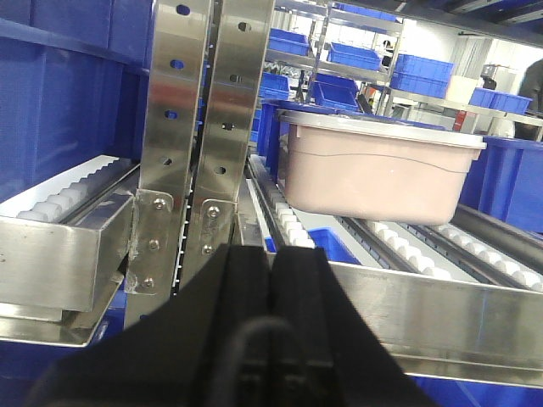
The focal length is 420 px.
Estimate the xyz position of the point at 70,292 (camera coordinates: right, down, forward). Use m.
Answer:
(-0.142, 0.083, 0.318)

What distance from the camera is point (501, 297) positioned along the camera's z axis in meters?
0.38

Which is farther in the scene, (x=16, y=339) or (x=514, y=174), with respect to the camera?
(x=514, y=174)

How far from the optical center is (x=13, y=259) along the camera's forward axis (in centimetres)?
30.6

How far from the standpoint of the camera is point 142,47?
809mm

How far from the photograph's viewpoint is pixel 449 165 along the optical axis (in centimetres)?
64.6

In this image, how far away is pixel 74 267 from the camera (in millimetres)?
315

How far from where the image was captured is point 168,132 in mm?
418

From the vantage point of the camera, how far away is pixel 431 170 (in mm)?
643

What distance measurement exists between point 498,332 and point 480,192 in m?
0.51

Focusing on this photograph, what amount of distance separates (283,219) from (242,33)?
228mm

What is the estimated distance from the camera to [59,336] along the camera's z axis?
33.5cm

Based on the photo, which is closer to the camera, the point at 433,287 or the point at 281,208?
the point at 433,287

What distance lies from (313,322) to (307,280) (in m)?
0.01

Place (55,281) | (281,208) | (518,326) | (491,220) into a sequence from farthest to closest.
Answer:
1. (491,220)
2. (281,208)
3. (518,326)
4. (55,281)

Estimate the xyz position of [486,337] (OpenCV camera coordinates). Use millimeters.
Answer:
(208, 143, 388)

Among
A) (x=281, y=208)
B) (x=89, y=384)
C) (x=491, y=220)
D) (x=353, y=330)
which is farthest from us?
(x=491, y=220)

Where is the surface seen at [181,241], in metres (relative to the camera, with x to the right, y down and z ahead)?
(-0.089, 0.066, 0.475)

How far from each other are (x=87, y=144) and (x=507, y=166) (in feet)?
2.36

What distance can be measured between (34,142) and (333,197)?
1.331 ft

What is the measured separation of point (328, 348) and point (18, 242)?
0.971 feet

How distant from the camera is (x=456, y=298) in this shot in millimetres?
375

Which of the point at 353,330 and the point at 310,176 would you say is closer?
the point at 353,330
